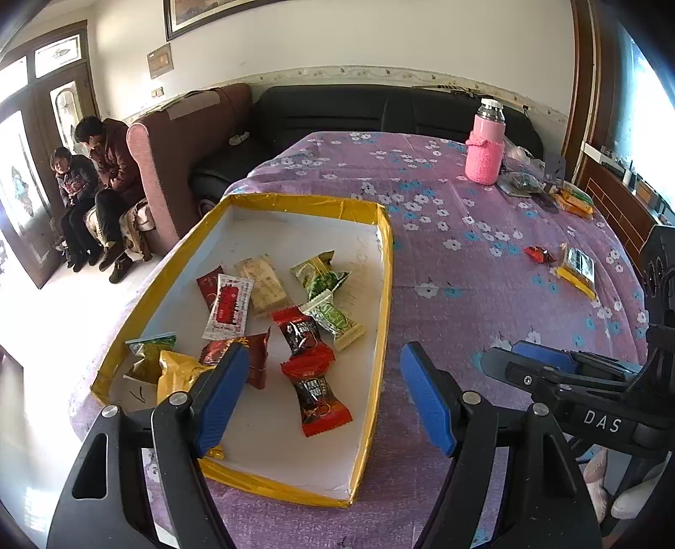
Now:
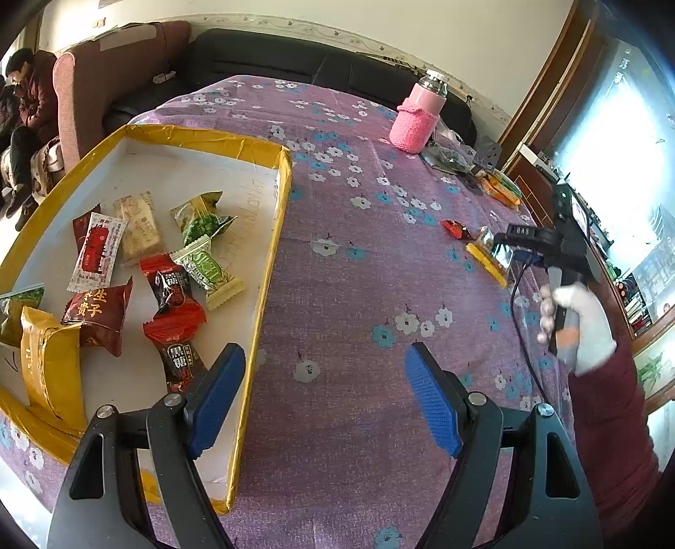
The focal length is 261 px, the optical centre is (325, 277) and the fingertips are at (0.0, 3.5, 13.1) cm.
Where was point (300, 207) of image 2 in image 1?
[402, 257]
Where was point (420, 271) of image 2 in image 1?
[510, 300]
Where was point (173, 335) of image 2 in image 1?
[308, 372]
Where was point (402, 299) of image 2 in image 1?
[496, 328]
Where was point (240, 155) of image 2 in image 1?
[341, 215]
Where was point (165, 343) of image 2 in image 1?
[302, 378]
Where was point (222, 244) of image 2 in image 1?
[340, 295]
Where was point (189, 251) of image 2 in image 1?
[315, 304]
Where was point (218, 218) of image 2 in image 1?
[336, 274]
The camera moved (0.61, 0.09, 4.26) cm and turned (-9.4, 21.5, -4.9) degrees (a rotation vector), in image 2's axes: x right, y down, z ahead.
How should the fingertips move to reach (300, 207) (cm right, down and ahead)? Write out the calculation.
In image 1: (402, 257)
Lens distortion: small
With the camera's turn undone = (402, 257) rotated by (9.4, -21.5, 4.9) degrees = (306, 217)
Disparity in y = 217 - 207 = 10 px
Pixels from centre = 217 - 277 = -60 px
Depth = (focal length · move down - pixels from centre · move ahead) / disparity = (261 · 0.09 - (-60) · 4.26) / 10 = (23.49 - (-255.6)) / 10 = 279.09 / 10 = 27.9 cm
Right of the camera ≈ -2.8 cm
Down from the camera ≈ -7.7 cm
Offset = (right, down, depth) - fingertips = (-2.8, -7.7, 27.9) - (0.0, 3.5, 13.1) = (-2.8, -11.2, 14.8) cm
Between the fingers? no
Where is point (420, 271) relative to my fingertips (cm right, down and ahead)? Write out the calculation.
In image 1: (510, 300)
Lens distortion: too large to triangulate
Estimated depth ≈ 27.3 cm
Right of the camera ≈ 10.5 cm
Down from the camera ≈ -0.6 cm
Offset = (right, down, depth) - fingertips = (10.5, -0.6, 27.3) - (0.0, 3.5, 13.1) = (10.5, -4.1, 14.2) cm
Between the fingers? no
